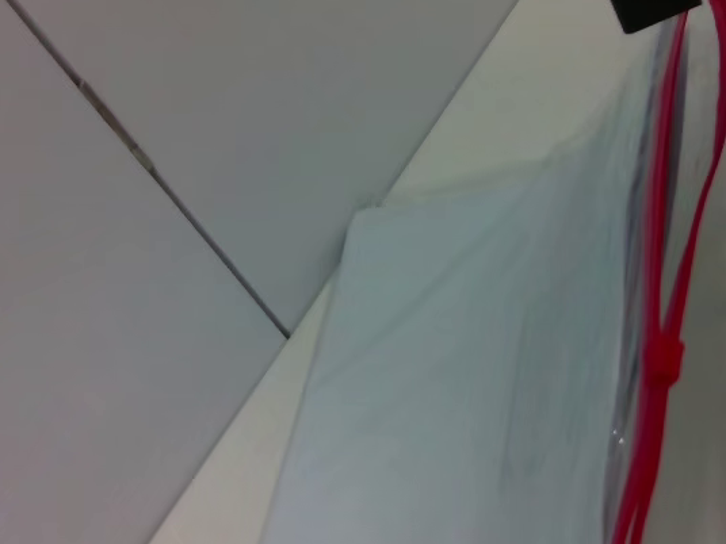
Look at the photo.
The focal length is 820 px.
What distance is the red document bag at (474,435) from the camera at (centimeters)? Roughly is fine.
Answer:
34
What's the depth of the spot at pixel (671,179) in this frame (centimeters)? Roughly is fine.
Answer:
38
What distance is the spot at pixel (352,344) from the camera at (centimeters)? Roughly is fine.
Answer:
42
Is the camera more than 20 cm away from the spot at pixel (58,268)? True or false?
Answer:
True.
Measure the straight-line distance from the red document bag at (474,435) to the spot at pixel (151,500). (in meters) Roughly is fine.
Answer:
0.17
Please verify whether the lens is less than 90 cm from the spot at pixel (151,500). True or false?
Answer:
True.
